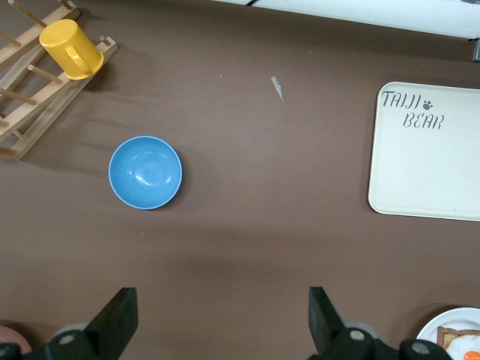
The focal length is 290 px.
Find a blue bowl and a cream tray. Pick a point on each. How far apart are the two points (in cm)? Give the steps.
Blue bowl: at (145, 172), depth ≈ 56.7 cm
Cream tray: at (427, 150), depth ≈ 58.4 cm
Gap in the image plane ≈ 56.7 cm
Depth gap = 58.4 - 56.7 = 1.7 cm
Total distance = √(gap in the image plane² + depth gap²) = √(56.7² + 1.7²) = 56.7 cm
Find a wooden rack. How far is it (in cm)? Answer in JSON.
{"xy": [30, 112], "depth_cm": 50.9}
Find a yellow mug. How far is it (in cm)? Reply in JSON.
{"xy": [70, 49], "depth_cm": 46.4}
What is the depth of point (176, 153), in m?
0.579
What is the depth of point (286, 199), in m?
0.585
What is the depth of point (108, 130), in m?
0.577
